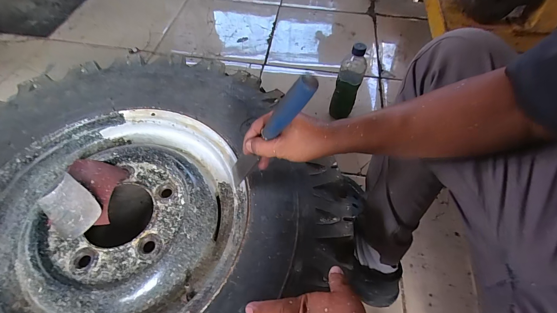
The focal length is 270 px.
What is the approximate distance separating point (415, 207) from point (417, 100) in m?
0.192

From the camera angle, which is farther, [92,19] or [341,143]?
[92,19]

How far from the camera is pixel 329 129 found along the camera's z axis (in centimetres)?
34.1

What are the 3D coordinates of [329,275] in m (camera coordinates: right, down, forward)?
(0.071, 0.166, 0.378)

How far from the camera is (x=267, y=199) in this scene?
0.449 meters

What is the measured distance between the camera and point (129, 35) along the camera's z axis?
101.0 cm

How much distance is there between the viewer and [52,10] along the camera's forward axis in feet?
3.524

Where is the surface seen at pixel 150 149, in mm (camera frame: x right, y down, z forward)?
(-247, -13, 524)

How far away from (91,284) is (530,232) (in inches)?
22.64

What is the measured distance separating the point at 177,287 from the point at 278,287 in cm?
17.4

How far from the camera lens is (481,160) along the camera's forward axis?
333 millimetres

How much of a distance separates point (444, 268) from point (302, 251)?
1.289 feet

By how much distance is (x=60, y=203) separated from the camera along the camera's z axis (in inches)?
17.92

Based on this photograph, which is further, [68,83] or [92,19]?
[92,19]

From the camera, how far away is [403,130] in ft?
1.050

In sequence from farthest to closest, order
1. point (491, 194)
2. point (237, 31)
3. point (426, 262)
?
1. point (237, 31)
2. point (426, 262)
3. point (491, 194)

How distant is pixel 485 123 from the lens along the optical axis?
29.2cm

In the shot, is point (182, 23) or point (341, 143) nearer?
point (341, 143)

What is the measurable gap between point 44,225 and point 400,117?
1.856 ft

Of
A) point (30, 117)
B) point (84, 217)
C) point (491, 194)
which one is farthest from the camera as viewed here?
point (30, 117)

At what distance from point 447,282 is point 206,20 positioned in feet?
3.734

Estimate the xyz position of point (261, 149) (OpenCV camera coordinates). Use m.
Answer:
(-0.022, -0.010, 0.358)

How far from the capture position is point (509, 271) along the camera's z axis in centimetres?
29.1
